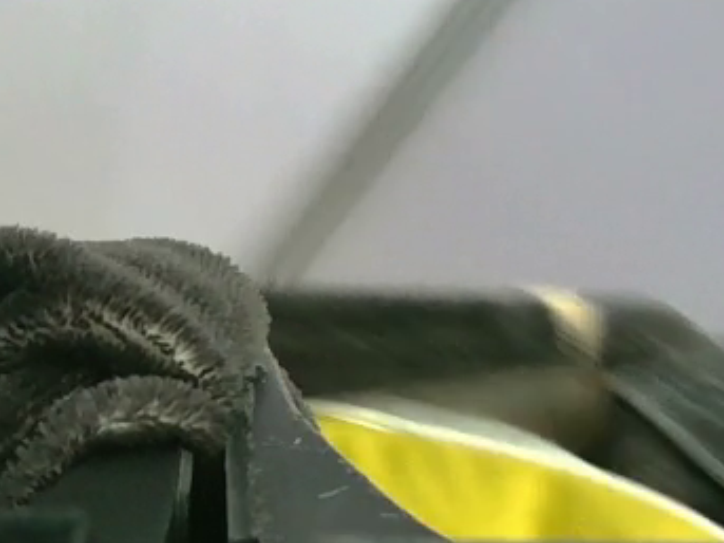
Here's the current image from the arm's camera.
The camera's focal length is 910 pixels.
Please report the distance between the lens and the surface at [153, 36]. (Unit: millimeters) 639 mm.
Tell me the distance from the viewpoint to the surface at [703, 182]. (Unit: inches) 31.4 in.
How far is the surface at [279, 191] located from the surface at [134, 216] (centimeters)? 19.2 cm.
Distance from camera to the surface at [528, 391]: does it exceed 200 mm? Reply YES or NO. YES.
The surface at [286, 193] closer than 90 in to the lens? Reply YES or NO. YES.
